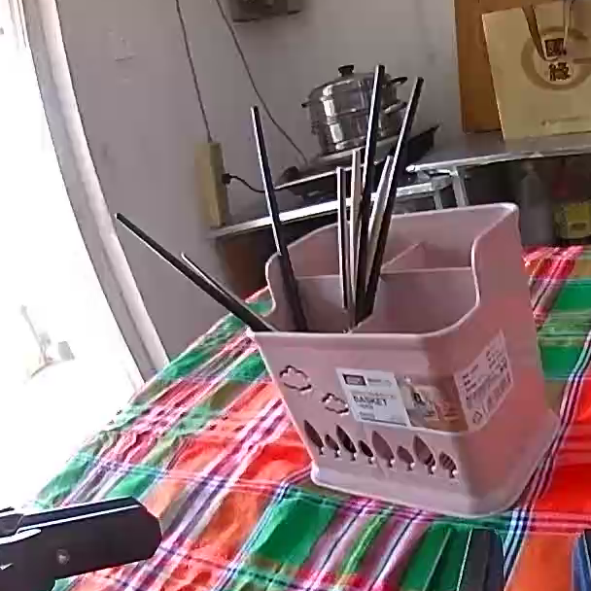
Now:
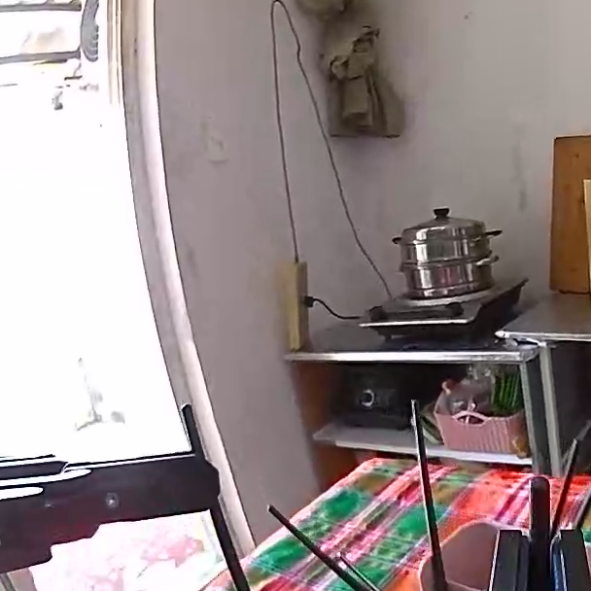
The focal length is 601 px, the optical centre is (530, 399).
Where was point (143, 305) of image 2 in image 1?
[64, 210]
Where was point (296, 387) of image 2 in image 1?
[222, 262]
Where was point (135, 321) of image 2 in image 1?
[59, 229]
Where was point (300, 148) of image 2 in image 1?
[204, 36]
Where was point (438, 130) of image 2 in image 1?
[339, 0]
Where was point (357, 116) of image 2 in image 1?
out of view
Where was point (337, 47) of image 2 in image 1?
out of view
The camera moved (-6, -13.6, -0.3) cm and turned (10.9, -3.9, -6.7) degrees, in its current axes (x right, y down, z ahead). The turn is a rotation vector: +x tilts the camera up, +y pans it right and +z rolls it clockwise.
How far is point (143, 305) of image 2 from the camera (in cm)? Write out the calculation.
In image 1: (64, 210)
Lens distortion: too large to triangulate
Depth ≈ 124.4 cm
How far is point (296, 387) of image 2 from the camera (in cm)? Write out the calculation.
In image 1: (222, 262)
Lens distortion: too large to triangulate
Depth ≈ 159.8 cm
